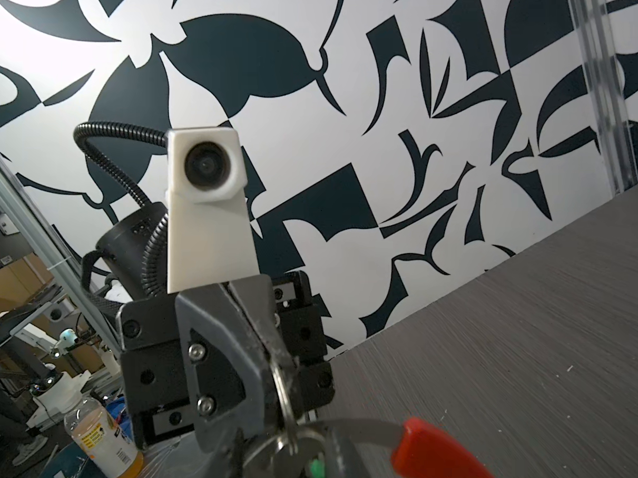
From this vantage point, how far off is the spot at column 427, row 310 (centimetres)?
69.6 cm
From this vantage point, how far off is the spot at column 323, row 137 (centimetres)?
65.8 cm
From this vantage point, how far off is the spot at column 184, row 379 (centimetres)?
16.0 cm
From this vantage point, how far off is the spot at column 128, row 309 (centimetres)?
15.1 cm
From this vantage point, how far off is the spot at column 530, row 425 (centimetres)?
43.8 cm
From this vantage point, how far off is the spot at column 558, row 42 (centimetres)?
69.6 cm
